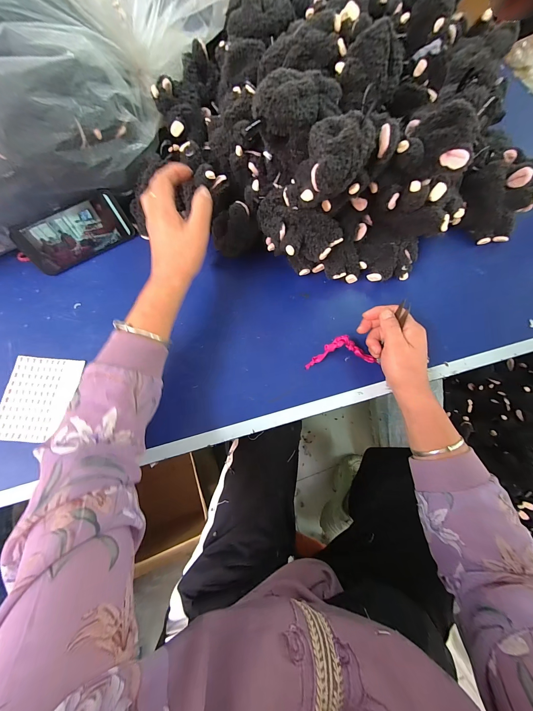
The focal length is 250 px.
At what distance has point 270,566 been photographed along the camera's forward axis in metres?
0.421

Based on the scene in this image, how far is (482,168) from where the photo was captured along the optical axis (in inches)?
17.43

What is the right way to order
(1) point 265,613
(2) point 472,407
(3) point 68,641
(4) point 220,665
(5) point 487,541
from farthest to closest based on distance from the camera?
1. (2) point 472,407
2. (5) point 487,541
3. (1) point 265,613
4. (4) point 220,665
5. (3) point 68,641

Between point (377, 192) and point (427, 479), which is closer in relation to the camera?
point (427, 479)

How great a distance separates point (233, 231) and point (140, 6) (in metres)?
0.392

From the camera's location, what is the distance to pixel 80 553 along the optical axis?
18.5 centimetres

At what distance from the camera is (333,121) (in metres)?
0.293

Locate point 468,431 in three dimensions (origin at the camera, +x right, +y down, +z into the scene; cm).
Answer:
(52.6, 19.7, 66.1)

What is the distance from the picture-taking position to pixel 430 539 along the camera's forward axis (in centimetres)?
33.6

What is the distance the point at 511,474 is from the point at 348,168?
31.51 inches

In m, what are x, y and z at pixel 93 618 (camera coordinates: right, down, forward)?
(-0.110, 0.166, 0.160)

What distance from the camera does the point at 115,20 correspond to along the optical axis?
0.401m

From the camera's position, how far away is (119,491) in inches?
9.57

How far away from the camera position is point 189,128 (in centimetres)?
43.1

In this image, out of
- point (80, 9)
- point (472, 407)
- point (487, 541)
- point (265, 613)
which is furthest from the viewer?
point (472, 407)

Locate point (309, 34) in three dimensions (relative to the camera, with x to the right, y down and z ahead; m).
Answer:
(0.060, -0.452, 0.357)

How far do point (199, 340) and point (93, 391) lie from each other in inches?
6.69

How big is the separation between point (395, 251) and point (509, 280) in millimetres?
222

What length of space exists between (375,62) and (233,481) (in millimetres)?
650

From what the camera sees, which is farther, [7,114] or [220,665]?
[7,114]

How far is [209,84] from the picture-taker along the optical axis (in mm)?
464

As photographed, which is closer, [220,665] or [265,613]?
[220,665]

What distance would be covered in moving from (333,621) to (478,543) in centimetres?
18.5
